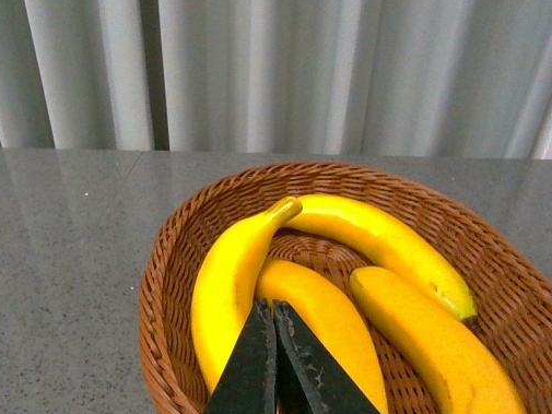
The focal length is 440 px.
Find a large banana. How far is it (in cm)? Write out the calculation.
Position in the image: (354, 223)
Opposite edges: (299, 199), (469, 291)
Size in pixels = √((469 − 299)² + (291 − 199)²) = 193 px
True size ≈ 15.8 cm
Distance from the camera = focal length × true size ÷ size in pixels = 440 × 15.8 ÷ 193 = 36.0 cm
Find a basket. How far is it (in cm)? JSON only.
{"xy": [521, 322], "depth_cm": 27.9}
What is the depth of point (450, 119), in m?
0.620
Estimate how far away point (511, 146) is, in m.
0.623
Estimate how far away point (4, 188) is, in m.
0.539
